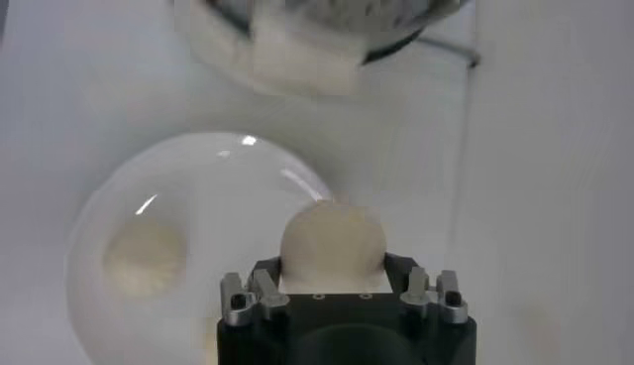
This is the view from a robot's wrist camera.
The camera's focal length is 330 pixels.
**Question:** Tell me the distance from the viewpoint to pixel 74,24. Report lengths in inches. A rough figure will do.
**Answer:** 14

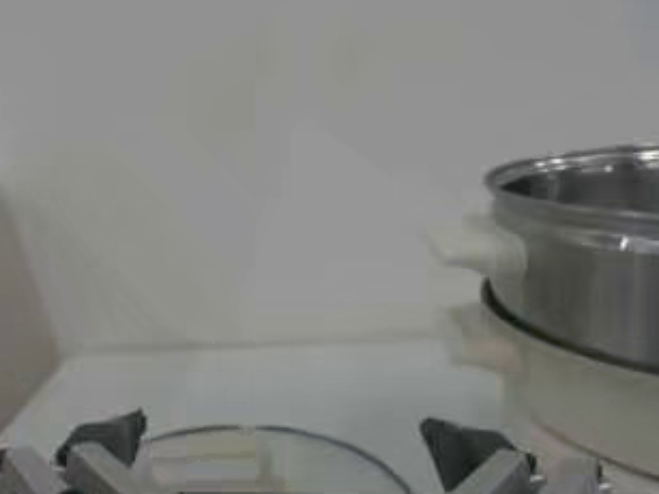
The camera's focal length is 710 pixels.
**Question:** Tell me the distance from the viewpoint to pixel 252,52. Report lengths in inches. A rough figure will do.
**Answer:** 28

